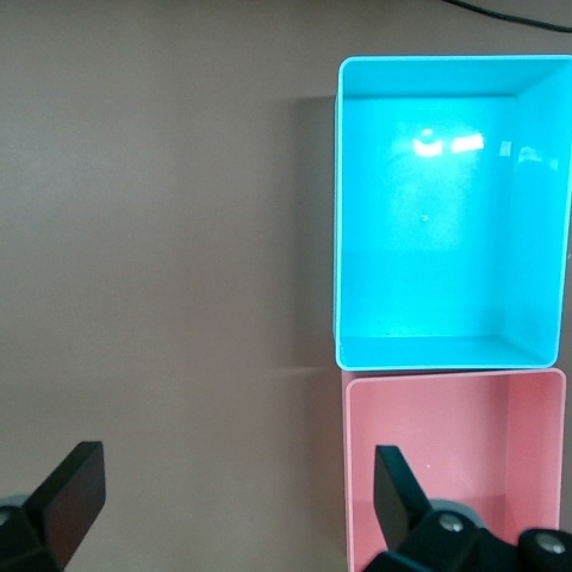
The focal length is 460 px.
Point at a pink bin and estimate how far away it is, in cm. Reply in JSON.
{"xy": [478, 435], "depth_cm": 61.1}
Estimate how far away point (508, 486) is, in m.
0.62
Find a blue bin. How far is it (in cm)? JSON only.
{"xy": [457, 145], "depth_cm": 56.0}
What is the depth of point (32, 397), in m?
0.61
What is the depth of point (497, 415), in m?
0.61
